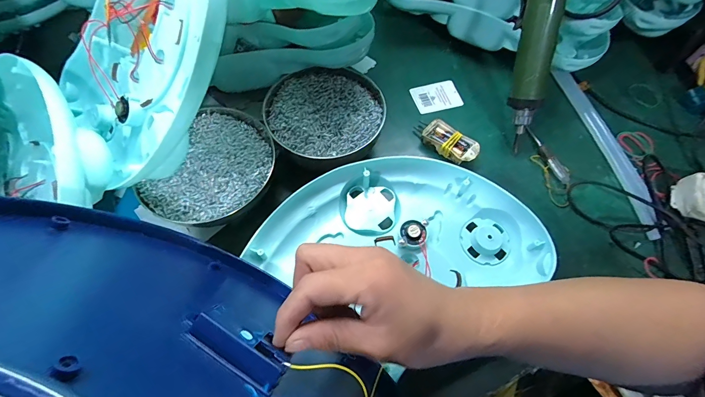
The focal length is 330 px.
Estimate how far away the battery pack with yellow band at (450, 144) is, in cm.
44.8
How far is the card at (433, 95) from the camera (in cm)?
49.5
